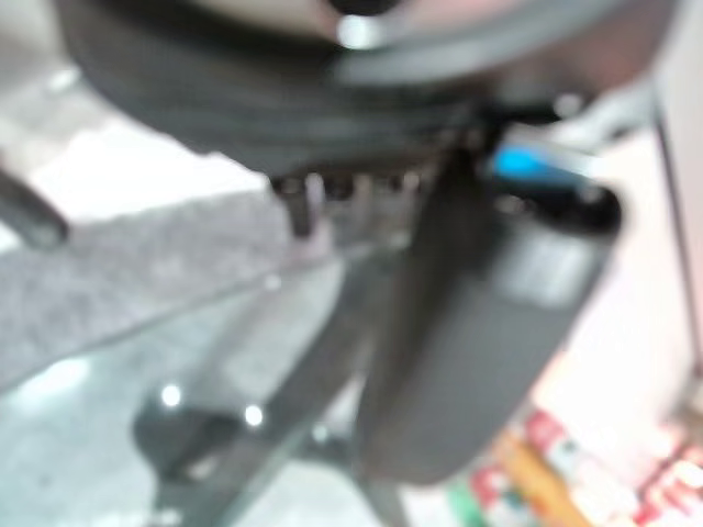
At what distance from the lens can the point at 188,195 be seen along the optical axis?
503mm

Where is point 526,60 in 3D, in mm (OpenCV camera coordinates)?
(21, -28, 43)

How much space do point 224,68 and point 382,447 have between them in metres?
0.091

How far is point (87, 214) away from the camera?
0.471m

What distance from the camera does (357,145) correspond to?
0.198ft

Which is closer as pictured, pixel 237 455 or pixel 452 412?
pixel 452 412

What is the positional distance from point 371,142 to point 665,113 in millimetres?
1148

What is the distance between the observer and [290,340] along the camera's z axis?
314mm

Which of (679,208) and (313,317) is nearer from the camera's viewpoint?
(313,317)

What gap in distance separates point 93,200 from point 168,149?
12.4cm

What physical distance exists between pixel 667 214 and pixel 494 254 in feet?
4.610

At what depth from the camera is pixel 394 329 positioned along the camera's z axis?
75 mm

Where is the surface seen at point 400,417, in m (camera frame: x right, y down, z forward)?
(0.008, 0.034, 0.080)

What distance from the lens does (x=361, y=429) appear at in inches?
3.78

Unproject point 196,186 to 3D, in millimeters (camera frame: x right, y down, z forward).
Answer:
(-259, -137, 503)

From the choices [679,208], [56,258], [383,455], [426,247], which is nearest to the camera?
[426,247]

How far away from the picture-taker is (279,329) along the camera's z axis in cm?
30.6

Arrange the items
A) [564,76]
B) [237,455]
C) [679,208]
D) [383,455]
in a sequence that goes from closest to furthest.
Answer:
[564,76], [383,455], [237,455], [679,208]

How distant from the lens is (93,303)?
1.554 feet

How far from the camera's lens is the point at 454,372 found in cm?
6.4

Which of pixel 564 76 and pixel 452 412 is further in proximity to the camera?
pixel 452 412

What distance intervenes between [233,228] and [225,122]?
501mm

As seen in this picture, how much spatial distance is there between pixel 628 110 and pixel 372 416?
0.083 m
